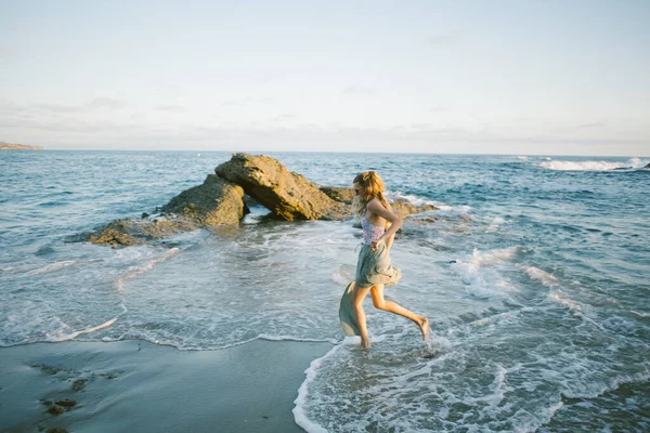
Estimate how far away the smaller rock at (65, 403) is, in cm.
361.1
